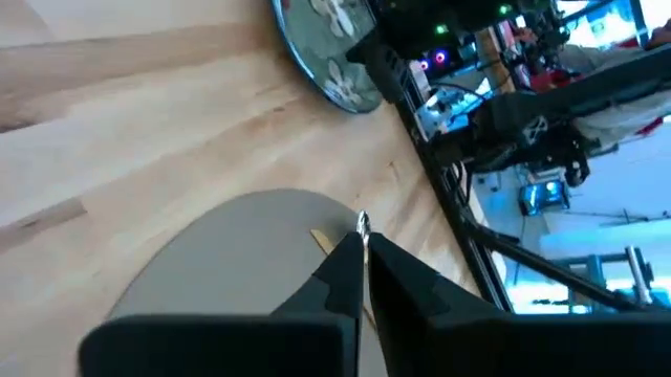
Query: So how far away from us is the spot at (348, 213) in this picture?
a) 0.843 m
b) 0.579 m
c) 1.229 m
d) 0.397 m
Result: d) 0.397 m
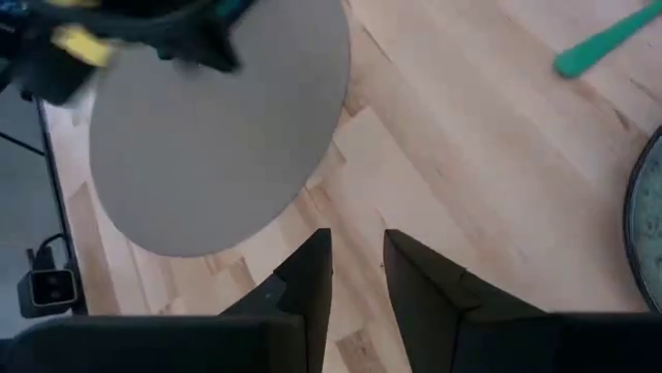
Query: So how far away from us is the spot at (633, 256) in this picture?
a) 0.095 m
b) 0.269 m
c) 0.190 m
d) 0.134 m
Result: c) 0.190 m
